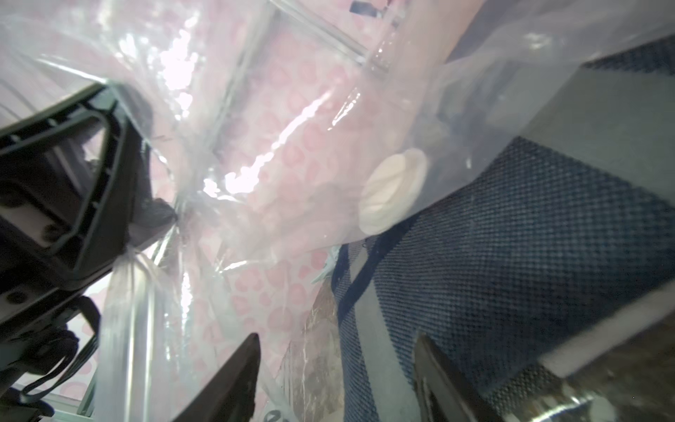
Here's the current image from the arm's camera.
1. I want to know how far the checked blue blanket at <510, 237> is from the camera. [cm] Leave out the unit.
10.0
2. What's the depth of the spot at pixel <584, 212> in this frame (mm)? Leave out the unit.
82
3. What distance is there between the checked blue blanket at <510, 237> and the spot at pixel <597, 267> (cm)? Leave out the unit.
2.6
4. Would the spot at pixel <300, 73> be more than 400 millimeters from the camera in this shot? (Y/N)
Y.
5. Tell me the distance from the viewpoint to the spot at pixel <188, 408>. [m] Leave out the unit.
0.061
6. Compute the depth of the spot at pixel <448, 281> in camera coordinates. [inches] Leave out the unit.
4.7
